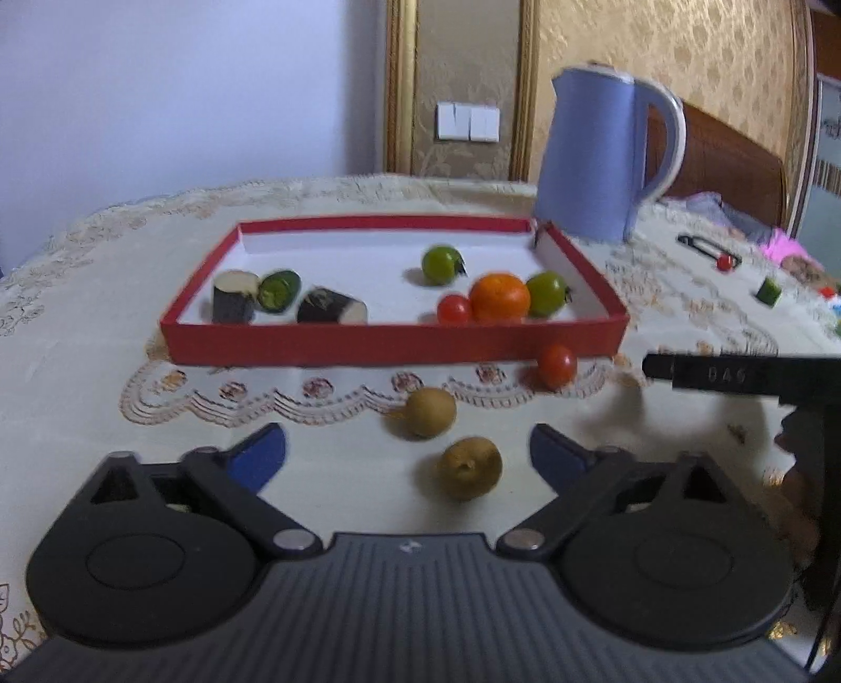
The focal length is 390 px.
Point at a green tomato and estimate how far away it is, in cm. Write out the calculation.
Position in the image: (442, 264)
Edge pixels: (431, 247), (452, 281)
Size in the image = √((452 − 431)² + (281 − 247)²) = 40 px
Physical size ≈ 3.3 cm
Distance = focal length × physical size / size in the image = 390 × 3.3 / 40 = 32.2 cm
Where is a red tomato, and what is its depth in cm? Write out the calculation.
Position in the image: (453, 309)
Edge pixels: (437, 309), (471, 309)
Size in the image = 471 − 437 = 34 px
Physical size ≈ 2.3 cm
Distance = focal length × physical size / size in the image = 390 × 2.3 / 34 = 26.4 cm
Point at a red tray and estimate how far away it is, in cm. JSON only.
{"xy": [363, 257], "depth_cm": 36.5}
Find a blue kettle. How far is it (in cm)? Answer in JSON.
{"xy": [591, 186], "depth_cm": 43.7}
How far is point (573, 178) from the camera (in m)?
0.447
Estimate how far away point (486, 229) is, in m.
0.389
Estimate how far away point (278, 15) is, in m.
0.671
